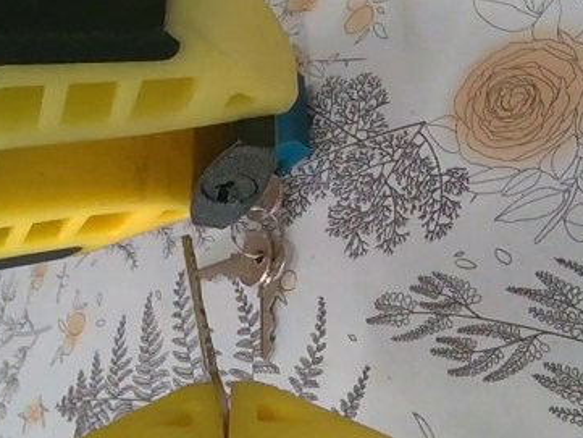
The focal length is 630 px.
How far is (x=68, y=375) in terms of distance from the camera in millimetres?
278

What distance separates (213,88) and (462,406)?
11.1 cm

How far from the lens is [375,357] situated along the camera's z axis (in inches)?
7.30

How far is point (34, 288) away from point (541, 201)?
25.8 centimetres

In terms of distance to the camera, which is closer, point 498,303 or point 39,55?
point 39,55

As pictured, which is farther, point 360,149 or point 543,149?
point 360,149

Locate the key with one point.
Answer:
(199, 307)

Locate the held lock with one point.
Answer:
(233,176)

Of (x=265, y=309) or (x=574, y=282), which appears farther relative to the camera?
(x=265, y=309)

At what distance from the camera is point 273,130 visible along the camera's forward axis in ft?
0.363

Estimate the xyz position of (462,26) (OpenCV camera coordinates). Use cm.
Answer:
(5.5, -6.2, 20.7)

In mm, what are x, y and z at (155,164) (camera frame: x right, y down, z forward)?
(-27, -11, 125)

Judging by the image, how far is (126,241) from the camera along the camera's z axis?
28.6 cm

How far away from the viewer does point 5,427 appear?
0.974ft

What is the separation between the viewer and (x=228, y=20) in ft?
0.309

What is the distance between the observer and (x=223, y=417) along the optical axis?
3.16 inches

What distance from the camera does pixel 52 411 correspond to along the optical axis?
0.909 ft

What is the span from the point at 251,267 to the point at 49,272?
0.151 metres
